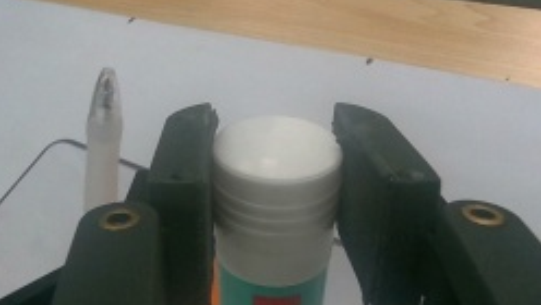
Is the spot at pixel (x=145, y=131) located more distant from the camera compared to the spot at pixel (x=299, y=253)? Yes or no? Yes
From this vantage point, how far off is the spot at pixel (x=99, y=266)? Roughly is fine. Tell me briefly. Around 0.06 m.
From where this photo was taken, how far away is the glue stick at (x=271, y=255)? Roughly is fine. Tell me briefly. Close to 0.09 m.
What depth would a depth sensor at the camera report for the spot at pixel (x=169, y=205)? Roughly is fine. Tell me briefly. 0.07 m or so.
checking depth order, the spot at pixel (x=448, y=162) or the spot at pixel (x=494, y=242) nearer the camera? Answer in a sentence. It looks like the spot at pixel (x=494, y=242) is nearer.
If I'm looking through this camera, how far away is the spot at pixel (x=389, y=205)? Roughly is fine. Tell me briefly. 0.08 m, roughly.
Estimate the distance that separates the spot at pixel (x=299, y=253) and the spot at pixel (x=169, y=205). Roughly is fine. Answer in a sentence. It comes to 0.03 m.
